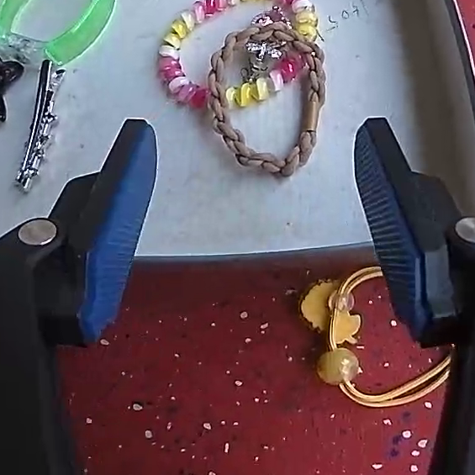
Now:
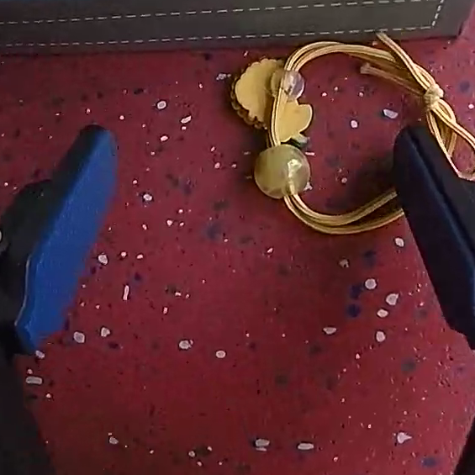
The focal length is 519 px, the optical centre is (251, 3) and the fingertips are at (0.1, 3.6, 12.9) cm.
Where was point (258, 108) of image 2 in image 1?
[319, 321]
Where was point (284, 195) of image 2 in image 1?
[340, 383]
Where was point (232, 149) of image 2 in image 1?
[300, 347]
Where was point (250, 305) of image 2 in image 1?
[318, 453]
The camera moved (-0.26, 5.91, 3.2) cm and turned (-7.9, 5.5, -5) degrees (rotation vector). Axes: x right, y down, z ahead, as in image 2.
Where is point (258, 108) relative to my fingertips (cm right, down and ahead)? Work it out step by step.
In image 1: (319, 321)
Lens distortion: too large to triangulate
Depth ≈ 13.2 cm
Right of the camera = (x − centre x) × depth / focal length = (258 − 251) × 13.2 / 519 = 0.2 cm
Down from the camera = (y − centre y) × depth / focal length = (108 − 3) × 13.2 / 519 = 2.7 cm
From the fingertips = (right, down, depth) − fingertips = (0.2, 2.7, 13.2) − (0.1, 3.6, 12.9) = (0.1, -0.9, 0.3) cm
Is that point where the fingertips would close? maybe
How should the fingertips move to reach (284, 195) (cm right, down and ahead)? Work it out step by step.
In image 1: (340, 383)
Lens distortion: too large to triangulate
Depth ≈ 11.8 cm
Right of the camera ≈ 0.8 cm
Down from the camera ≈ 4.6 cm
From the fingertips = (right, down, depth) − fingertips = (0.8, 4.6, 11.8) − (0.1, 3.6, 12.9) = (0.7, 1.0, -1.1) cm
Is that point where the fingertips would close? yes
